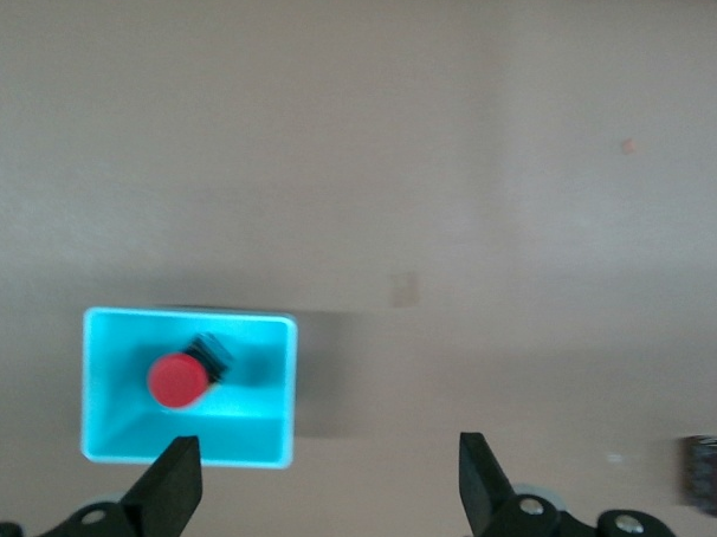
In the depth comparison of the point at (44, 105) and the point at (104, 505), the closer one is the point at (104, 505).
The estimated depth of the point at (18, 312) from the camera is 378 millimetres.
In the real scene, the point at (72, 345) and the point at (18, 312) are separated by 52 millimetres, point to point.
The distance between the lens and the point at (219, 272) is 382 millimetres.
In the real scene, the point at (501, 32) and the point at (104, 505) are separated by 413 millimetres, point to point.
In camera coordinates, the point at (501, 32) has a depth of 381 millimetres.
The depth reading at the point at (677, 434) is 403 millimetres.
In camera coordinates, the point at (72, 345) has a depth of 380 millimetres.
